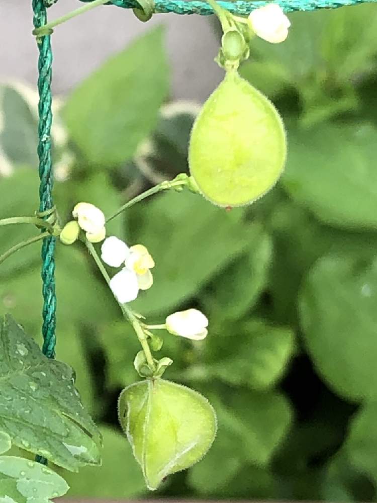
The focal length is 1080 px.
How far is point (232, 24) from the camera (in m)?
0.149
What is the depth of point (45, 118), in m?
0.165
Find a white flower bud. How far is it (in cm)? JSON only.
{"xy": [188, 324], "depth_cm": 17.0}
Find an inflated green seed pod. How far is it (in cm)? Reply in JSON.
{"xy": [237, 144], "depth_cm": 15.1}
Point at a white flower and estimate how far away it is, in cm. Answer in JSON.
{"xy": [131, 267], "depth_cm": 17.3}
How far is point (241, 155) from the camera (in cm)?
15.1
